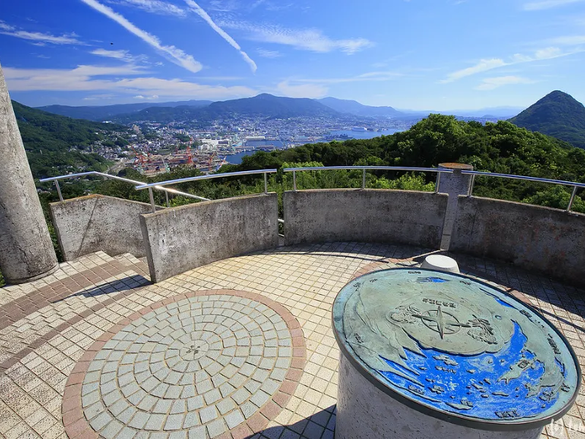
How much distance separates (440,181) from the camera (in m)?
5.91

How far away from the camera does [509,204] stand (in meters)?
5.24

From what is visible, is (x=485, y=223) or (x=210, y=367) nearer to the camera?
(x=210, y=367)

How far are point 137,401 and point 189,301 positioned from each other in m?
1.69

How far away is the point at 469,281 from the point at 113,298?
4.87 meters

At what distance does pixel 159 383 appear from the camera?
322cm

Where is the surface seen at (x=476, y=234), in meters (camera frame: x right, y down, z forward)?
(3.38, 0.27, 5.64)

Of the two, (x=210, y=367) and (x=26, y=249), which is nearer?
(x=210, y=367)

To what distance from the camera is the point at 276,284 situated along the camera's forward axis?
504 centimetres

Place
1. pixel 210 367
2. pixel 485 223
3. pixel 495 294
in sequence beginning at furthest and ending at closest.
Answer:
1. pixel 485 223
2. pixel 210 367
3. pixel 495 294

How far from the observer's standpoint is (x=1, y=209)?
477 cm

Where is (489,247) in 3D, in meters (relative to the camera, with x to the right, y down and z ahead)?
(3.58, 0.51, 5.59)

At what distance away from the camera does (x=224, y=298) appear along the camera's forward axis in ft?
15.4

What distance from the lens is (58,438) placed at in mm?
2736

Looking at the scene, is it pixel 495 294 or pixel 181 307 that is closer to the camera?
pixel 495 294

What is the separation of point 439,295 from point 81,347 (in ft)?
13.6

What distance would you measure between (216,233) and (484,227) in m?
4.89

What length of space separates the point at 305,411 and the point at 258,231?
3.68 m

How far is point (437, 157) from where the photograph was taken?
2240 cm

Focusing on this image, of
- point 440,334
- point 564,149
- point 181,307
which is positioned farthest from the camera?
point 564,149

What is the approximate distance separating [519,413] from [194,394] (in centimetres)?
276

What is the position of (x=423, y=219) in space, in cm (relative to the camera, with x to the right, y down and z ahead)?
(256, 1, 599)

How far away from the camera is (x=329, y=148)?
30646 mm
